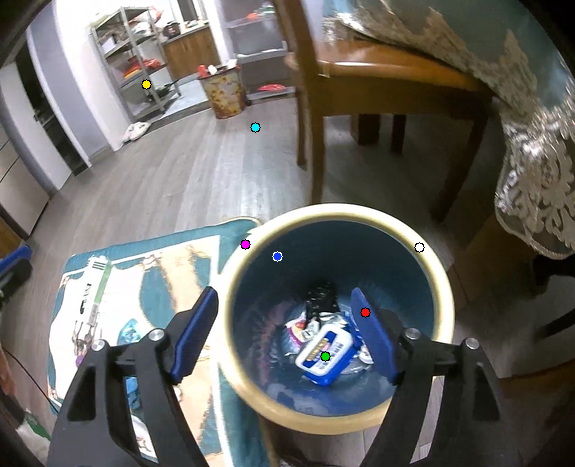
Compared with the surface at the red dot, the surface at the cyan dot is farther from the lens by eight hundred ninety-six millimetres.
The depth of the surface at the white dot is two hundred twenty-three millimetres.
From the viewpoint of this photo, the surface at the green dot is three hundred seventeen millimetres away.
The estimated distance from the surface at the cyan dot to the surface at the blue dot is eight hundred ninety-nine millimetres.
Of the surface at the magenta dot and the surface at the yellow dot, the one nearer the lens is the surface at the magenta dot.
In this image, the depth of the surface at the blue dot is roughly two hundred ninety-five millimetres.
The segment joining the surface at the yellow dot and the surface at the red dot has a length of two thousand eight hundred ten millimetres.
